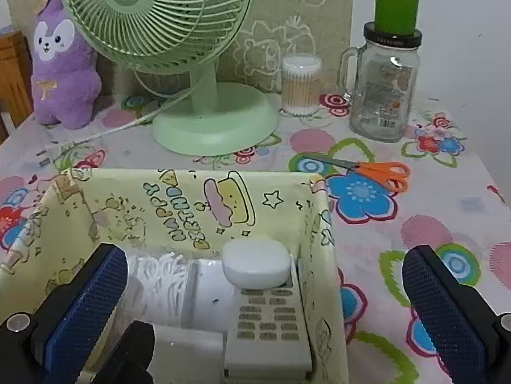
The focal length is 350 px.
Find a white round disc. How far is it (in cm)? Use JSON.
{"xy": [258, 263], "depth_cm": 22.2}
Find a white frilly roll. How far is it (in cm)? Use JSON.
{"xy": [159, 278], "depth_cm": 25.1}
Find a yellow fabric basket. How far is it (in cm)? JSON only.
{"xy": [175, 201], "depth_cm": 24.6}
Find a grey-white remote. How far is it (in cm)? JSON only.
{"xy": [266, 330], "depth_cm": 18.0}
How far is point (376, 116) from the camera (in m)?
0.415
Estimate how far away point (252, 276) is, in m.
0.216
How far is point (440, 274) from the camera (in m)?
0.089
